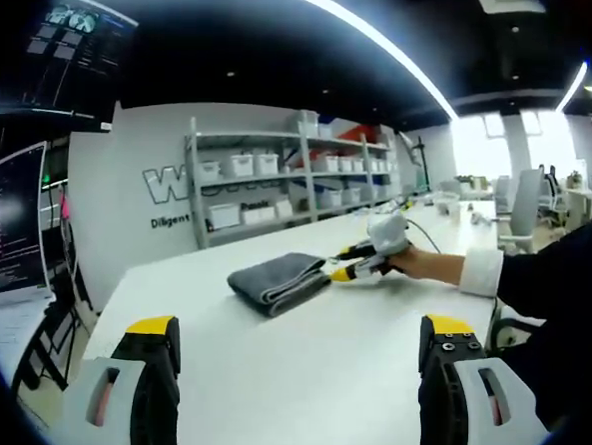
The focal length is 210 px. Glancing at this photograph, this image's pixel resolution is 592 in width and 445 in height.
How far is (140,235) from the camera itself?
209.2cm

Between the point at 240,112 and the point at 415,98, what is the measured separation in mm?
3626

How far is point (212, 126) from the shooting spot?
264.6cm

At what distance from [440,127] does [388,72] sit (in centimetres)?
308.3

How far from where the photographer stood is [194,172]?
1.969 metres

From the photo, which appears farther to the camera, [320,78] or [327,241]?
[320,78]

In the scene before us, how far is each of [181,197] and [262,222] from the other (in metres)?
1.122

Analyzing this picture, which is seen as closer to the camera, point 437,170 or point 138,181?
point 138,181

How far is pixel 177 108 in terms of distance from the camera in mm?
2308

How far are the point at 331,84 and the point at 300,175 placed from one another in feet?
5.658

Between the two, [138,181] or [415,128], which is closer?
[138,181]

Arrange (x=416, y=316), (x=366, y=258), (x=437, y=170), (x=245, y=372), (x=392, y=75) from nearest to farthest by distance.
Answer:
(x=245, y=372), (x=416, y=316), (x=366, y=258), (x=392, y=75), (x=437, y=170)

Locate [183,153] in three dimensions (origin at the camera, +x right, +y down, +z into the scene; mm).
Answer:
(-1497, -919, 2429)

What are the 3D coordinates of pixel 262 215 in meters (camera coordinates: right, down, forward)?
(-0.449, -0.093, 2.784)

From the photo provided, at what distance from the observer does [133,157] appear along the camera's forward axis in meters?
1.993

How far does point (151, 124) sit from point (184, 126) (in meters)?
0.488

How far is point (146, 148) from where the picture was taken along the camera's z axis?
6.887ft

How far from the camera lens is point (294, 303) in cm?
39.4

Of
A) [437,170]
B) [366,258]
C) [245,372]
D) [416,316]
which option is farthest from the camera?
[437,170]

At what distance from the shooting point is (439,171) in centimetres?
474.2

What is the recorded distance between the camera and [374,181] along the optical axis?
15.827 ft

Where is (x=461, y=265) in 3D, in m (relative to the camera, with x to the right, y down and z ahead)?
(0.302, 0.077, 0.293)

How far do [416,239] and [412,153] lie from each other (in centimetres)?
167.8
